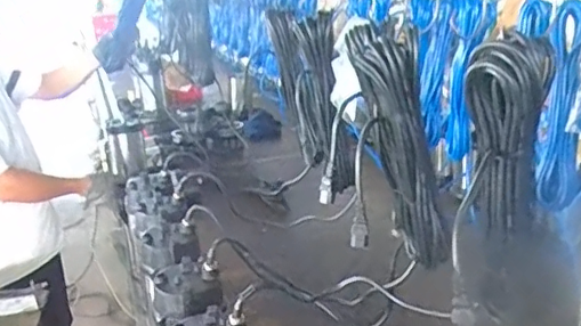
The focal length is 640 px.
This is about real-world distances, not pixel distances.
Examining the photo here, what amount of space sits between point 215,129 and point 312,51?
1382mm

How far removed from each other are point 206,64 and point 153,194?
117.2 centimetres

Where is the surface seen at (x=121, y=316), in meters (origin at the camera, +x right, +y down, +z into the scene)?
(-0.711, 0.646, 2.681)

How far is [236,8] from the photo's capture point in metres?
2.75

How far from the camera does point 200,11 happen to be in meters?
2.51

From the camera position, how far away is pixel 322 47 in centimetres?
116.6

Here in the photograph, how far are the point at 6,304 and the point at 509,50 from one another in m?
1.29

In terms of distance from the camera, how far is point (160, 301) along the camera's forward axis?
102.5cm

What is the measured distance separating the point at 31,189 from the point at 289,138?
117.9cm

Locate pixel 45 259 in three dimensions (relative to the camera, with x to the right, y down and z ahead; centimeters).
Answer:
(-70.6, 27.8, 182.7)

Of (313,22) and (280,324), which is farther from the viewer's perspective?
(280,324)

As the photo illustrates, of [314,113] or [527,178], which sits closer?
[527,178]

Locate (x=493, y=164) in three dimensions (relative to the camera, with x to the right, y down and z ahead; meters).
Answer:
(0.213, 0.002, 0.680)

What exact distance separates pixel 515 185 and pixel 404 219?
0.32 metres

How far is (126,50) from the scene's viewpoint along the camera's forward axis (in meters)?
2.08

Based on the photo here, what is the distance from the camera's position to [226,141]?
2537 mm

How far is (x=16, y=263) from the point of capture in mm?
1818

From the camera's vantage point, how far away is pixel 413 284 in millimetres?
1129

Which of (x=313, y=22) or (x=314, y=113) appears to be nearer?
(x=313, y=22)

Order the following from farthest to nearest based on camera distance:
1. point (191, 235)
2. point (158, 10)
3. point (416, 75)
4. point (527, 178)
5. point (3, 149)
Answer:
point (158, 10)
point (3, 149)
point (191, 235)
point (416, 75)
point (527, 178)

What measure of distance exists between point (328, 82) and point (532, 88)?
22.94 inches

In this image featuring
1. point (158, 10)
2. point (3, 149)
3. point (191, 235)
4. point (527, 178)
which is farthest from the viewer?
point (158, 10)

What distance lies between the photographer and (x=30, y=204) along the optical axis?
5.799 feet
